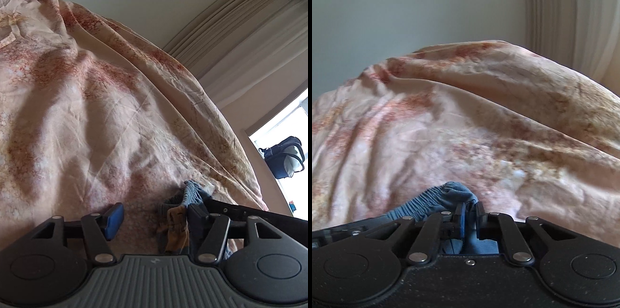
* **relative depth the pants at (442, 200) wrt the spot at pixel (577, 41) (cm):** -90.9
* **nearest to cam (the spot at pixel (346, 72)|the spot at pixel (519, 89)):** spot at pixel (519, 89)
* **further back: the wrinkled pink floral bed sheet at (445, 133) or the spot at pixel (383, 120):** spot at pixel (383, 120)
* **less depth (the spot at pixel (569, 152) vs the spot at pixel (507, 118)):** spot at pixel (569, 152)
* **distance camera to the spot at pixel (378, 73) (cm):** 53.5
